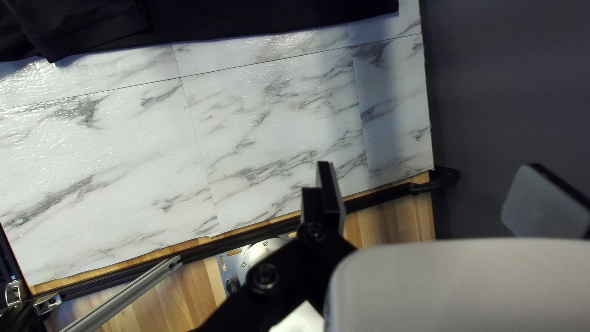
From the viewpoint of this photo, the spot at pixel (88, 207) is 51.2 cm away.
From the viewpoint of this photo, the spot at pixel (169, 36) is 49.7 cm away.
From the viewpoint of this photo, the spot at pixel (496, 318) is 6.2 cm away.
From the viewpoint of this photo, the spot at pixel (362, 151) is 63.2 cm away.
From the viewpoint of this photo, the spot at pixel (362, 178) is 64.3 cm away.
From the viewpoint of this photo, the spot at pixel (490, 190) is 62.1 cm away.
